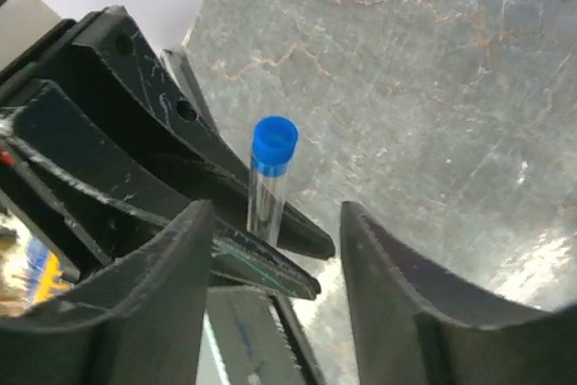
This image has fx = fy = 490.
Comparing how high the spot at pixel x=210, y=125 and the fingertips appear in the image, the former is higher.
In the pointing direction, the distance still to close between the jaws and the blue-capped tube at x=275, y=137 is 11 mm.
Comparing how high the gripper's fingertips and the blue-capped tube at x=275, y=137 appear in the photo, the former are lower.
